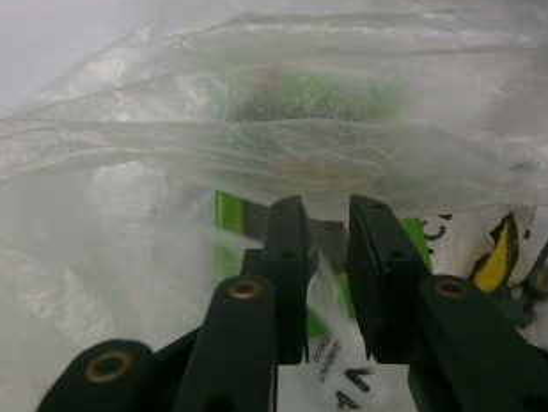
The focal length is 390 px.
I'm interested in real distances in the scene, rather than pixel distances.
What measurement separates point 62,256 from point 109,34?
123mm

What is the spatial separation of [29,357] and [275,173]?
4.40 inches

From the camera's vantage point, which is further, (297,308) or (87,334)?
(87,334)

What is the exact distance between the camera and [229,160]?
6.59 inches

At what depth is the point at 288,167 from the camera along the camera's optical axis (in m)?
0.16

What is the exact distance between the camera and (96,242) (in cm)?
15.8

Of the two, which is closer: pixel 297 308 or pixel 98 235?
pixel 297 308

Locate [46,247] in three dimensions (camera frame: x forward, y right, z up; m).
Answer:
(0.155, -0.090, -0.017)

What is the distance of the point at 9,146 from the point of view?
168mm

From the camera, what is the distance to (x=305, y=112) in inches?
6.95

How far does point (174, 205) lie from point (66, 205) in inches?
1.73

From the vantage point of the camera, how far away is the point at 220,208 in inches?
6.52

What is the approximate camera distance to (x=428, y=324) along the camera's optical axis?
62mm

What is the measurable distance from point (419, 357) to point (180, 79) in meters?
0.15

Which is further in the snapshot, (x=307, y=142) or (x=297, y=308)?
(x=307, y=142)

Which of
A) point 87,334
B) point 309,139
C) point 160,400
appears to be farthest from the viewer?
point 309,139

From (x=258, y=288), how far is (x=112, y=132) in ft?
0.41

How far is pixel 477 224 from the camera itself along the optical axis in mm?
213

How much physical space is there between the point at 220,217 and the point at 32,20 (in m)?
0.14

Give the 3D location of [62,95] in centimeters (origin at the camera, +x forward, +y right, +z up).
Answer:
(18.2, -9.9, 5.2)

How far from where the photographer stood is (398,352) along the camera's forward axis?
72 millimetres

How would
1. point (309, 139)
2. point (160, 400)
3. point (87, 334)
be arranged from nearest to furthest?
point (160, 400), point (87, 334), point (309, 139)

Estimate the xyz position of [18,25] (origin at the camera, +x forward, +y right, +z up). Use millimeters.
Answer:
(192, -126, 89)
